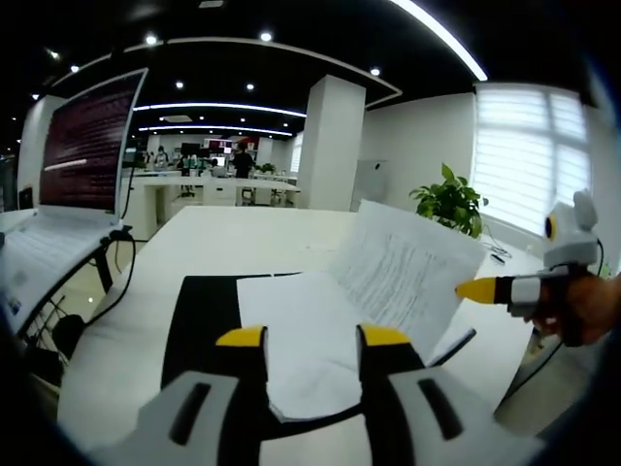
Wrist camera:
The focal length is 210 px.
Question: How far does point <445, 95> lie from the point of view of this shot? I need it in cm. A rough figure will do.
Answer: 206 centimeters from the camera.

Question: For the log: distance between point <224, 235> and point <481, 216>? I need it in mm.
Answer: ~2604 millimeters

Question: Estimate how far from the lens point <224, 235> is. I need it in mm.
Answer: It's roughly 602 millimeters from the lens.

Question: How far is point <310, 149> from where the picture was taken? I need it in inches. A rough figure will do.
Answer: It's 116 inches away.

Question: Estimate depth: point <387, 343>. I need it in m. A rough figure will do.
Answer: 0.08 meters.

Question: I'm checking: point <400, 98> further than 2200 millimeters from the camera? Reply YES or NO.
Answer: YES

